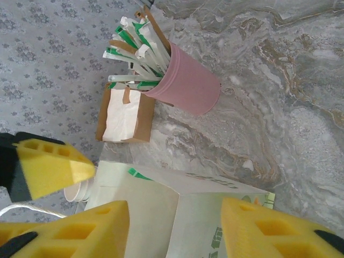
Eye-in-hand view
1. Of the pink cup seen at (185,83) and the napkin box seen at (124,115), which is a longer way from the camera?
Between the pink cup seen at (185,83) and the napkin box seen at (124,115), the more distant from the lens is the napkin box.
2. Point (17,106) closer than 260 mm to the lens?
No.
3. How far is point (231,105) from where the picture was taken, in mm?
The photo places point (231,105) at a depth of 434 mm.
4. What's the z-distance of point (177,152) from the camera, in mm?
The estimated depth of point (177,152) from the camera is 505 mm.
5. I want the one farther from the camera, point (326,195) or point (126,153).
As for point (326,195) and point (126,153), the farther away is point (126,153).
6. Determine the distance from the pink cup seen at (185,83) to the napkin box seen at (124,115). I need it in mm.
A string stretched from the pink cup seen at (185,83) to the napkin box seen at (124,115) would measure 320 mm.
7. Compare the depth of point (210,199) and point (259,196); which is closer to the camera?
For point (210,199) versus point (259,196), closer to the camera is point (210,199).
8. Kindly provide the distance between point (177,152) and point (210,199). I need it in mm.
distance from point (177,152) to point (210,199) is roughly 329 mm
